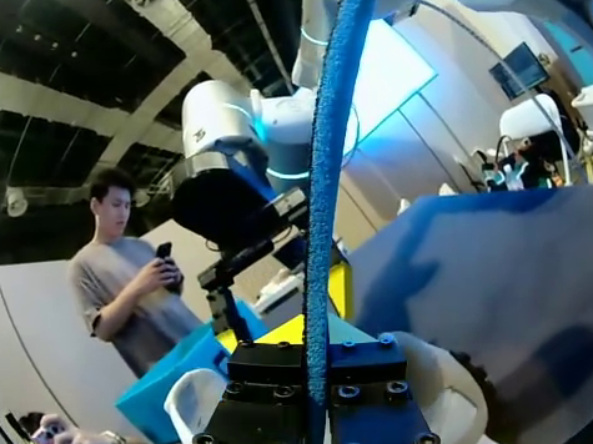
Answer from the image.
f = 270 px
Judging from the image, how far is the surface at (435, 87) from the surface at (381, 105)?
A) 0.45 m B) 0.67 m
B)
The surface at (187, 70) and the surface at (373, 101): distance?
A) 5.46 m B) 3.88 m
B)
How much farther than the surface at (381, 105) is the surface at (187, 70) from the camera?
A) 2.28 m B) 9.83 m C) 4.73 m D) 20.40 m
A)
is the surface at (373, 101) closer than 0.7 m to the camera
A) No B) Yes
A)
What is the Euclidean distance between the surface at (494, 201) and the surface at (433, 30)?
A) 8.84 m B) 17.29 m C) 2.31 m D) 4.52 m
C)
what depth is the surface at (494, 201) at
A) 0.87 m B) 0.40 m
B)
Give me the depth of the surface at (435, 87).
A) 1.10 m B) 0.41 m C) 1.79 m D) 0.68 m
C)
